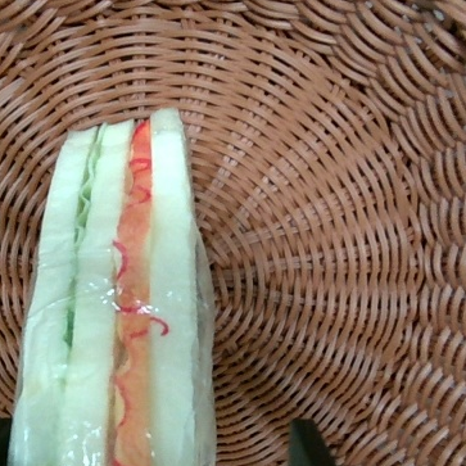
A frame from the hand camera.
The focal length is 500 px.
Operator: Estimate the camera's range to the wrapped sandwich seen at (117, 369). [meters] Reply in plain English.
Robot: The camera is 0.133 m from the wrapped sandwich seen at (117, 369).
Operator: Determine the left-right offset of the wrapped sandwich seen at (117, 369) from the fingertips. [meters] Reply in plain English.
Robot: It's 0.009 m to the left.
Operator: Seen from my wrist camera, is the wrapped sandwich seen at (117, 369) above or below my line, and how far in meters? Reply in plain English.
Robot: Move 0.031 m up.
